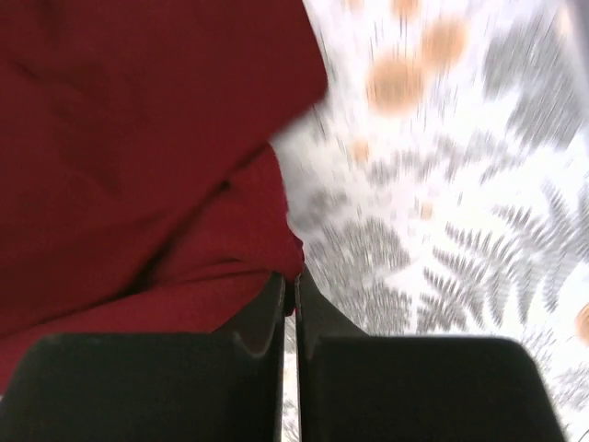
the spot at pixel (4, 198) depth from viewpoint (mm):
270
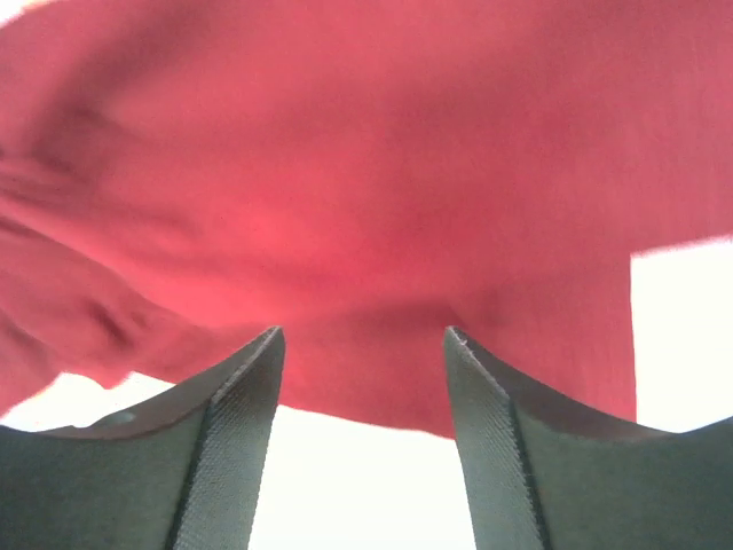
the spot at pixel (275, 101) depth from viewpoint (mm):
230
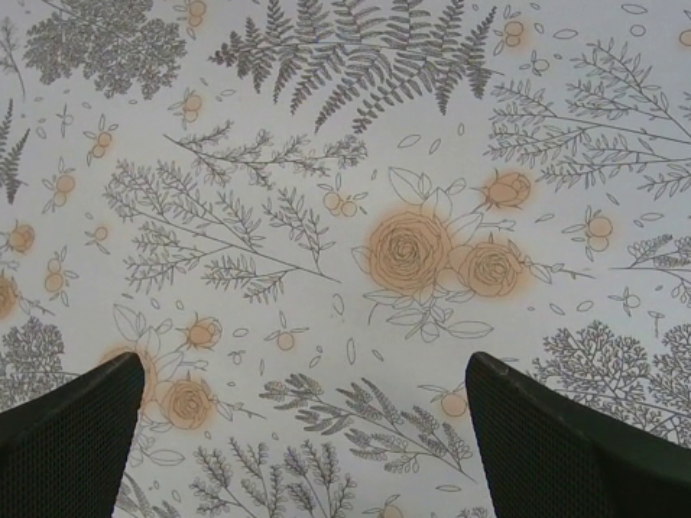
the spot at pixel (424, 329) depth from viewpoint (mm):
278
